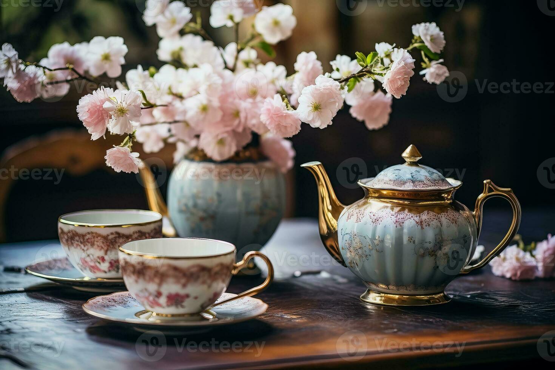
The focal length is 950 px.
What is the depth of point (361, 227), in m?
0.931
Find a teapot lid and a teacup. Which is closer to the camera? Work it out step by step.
Teapot lid: at (409, 174), depth ≈ 93.6 cm
Teacup: at (182, 273), depth ≈ 84.1 cm
Compare the depths: 84.1 < 93.6
Answer: teacup
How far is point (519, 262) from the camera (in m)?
1.075
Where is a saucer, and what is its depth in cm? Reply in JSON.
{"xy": [174, 324], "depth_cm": 84.0}
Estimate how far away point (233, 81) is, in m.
1.091
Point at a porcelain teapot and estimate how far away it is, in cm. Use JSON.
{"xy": [406, 232], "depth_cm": 91.1}
